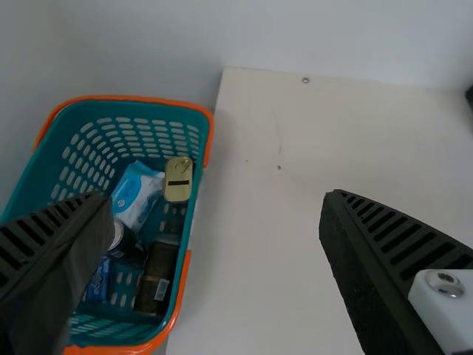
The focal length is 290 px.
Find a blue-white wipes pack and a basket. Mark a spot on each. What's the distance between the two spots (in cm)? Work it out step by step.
Blue-white wipes pack: pixel (137, 192), depth ≈ 55.7 cm
Basket: pixel (92, 136), depth ≈ 54.0 cm
Gap across the image ≈ 13.3 cm
Depth gap = 55.7 - 54.0 = 1.7 cm
Distance = sqrt(gap across the image^2 + depth gap^2) = sqrt(13.3^2 + 1.7^2) = 13.4 cm
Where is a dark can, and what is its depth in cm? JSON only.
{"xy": [126, 249], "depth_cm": 44.1}
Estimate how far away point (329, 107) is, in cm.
54.7
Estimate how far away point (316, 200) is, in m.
0.466
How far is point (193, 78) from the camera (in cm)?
63.0
